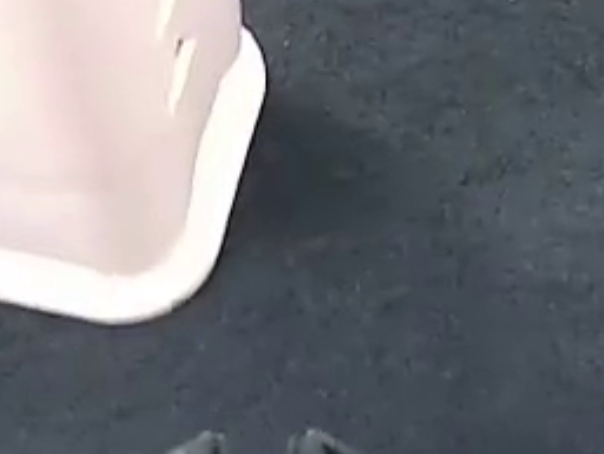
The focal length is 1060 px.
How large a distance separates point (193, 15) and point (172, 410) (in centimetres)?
6.6

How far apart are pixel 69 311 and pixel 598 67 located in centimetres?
11.6

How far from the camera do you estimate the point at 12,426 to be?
18.3 cm

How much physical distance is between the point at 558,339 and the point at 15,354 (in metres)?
0.097

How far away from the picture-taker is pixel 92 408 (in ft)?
0.606

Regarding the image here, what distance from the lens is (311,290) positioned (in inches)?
7.69

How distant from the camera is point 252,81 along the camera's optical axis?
0.705 feet

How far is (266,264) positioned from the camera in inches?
7.81

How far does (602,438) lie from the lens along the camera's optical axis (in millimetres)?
179

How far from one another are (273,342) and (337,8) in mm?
78

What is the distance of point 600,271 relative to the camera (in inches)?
7.70

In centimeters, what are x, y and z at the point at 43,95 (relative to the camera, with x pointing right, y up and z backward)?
(-3.6, 1.8, -15.2)

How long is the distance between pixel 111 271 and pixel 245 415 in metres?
0.037

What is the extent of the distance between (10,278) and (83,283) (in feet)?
0.045

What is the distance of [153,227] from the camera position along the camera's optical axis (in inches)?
7.45

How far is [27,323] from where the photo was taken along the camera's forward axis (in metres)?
0.194

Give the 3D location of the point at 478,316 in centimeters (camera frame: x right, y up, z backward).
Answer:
(3.2, -1.6, -19.2)

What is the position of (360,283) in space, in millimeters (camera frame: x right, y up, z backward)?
(11, -10, -196)
